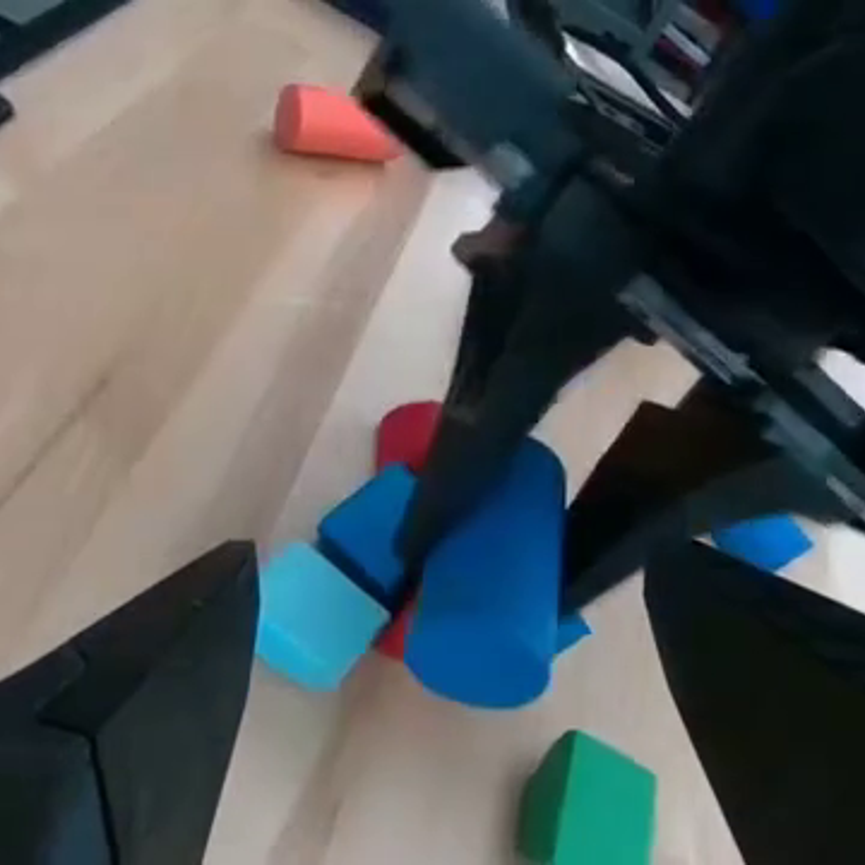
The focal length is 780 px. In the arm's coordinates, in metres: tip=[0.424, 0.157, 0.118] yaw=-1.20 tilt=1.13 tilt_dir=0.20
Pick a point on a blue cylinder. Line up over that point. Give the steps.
Blue cylinder: at (486, 616)
Going straight down, the gripper lands at: (237, 817)
Error right in the picture ~ 0.029 m
Error up in the picture ~ 0.019 m
Picture right, in the arm's axes = (cos(yaw), sin(yaw)) = (cos(-1.20), sin(-1.20)) = (0.362, -0.932)
Picture up, in the arm's axes = (-sin(yaw), cos(yaw)) = (0.932, 0.362)
Move = error right * picture right + error up * picture up = 0.029 * (0.362, -0.932) + 0.019 * (0.932, 0.362) = (0.028, -0.020) m
Target = tip + move = (0.424, 0.157) + (0.028, -0.020) = (0.452, 0.137) m
Length of the move = sqrt(0.028**2 + (-0.020)**2) = 0.034 m
Lined up to begin with (within 0.02 m)? 0.034 >= 0.02, so no
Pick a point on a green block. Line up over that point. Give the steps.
Green block: at (587, 801)
Going straight down, the gripper lands at: (237, 817)
Error right in the picture ~ 0.093 m
Error up in the picture ~ 0.009 m
Picture right, in the arm's axes = (cos(yaw), sin(yaw)) = (cos(-1.20), sin(-1.20)) = (0.362, -0.932)
Picture up, in the arm's axes = (-sin(yaw), cos(yaw)) = (0.932, 0.362)
Move = error right * picture right + error up * picture up = 0.093 * (0.362, -0.932) + 0.009 * (0.932, 0.362) = (0.042, -0.083) m
Target = tip + move = (0.424, 0.157) + (0.042, -0.083) = (0.466, 0.074) m
Length of the move = sqrt(0.042**2 + (-0.083)**2) = 0.093 m
Lined up to begin with (within 0.02 m)? 0.093 >= 0.02, so no
